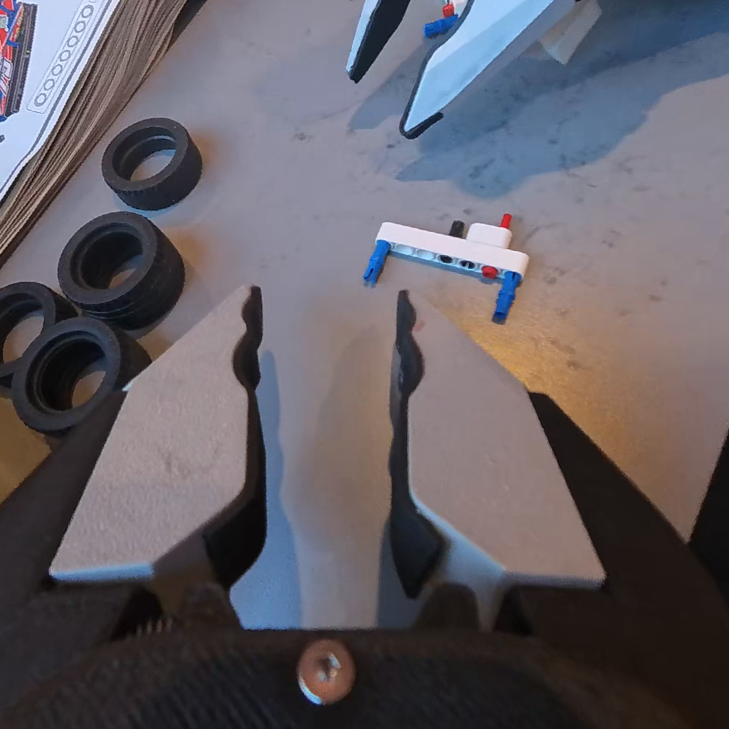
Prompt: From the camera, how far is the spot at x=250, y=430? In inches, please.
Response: 3.4 in

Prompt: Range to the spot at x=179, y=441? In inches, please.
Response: 3.2 in

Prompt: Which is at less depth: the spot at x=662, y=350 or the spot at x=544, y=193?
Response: The spot at x=662, y=350

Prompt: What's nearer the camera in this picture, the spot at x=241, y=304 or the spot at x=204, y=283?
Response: The spot at x=241, y=304

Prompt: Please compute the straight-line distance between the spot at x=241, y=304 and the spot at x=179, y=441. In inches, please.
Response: 1.9 in

